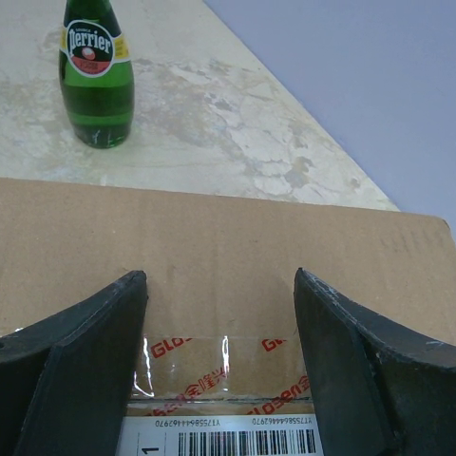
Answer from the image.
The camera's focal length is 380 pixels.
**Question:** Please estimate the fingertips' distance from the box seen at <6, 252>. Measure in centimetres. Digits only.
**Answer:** 8.4

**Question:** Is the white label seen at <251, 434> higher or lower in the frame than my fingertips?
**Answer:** lower

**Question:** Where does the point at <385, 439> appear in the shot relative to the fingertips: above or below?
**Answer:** below

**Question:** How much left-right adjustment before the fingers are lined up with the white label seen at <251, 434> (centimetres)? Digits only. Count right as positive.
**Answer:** 1.2

